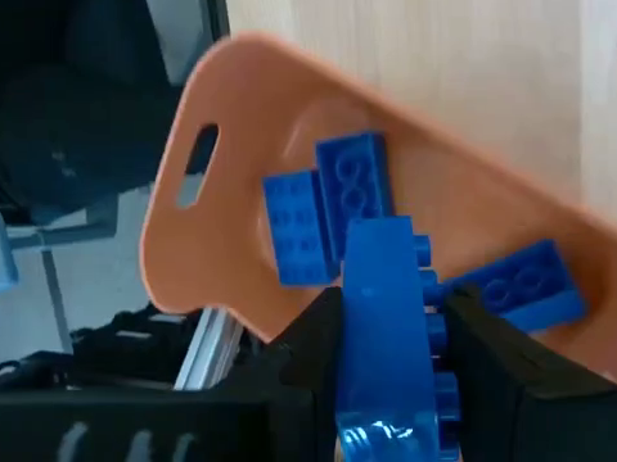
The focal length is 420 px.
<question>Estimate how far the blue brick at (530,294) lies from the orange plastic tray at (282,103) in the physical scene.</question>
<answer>Looks like 15.7 cm.</answer>
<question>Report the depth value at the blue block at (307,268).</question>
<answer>24.9 cm, roughly.</answer>
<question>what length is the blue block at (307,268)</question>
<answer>I make the blue block at (307,268) about 6.6 cm.</answer>
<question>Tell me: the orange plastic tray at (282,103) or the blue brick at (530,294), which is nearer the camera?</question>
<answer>The blue brick.</answer>
